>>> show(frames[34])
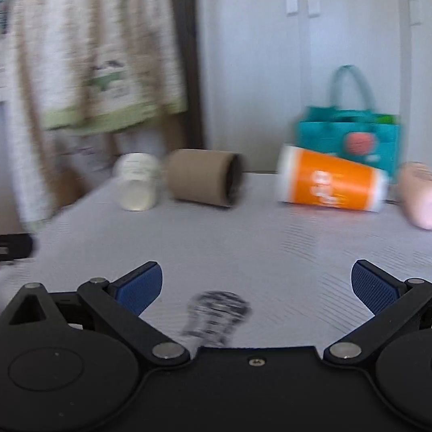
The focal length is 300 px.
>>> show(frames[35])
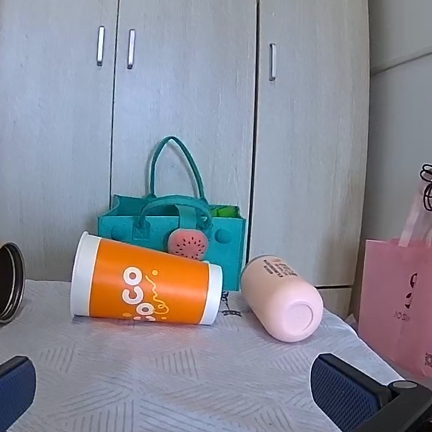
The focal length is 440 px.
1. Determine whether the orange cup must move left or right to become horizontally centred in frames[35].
Right.
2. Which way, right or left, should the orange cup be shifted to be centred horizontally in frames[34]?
Left.
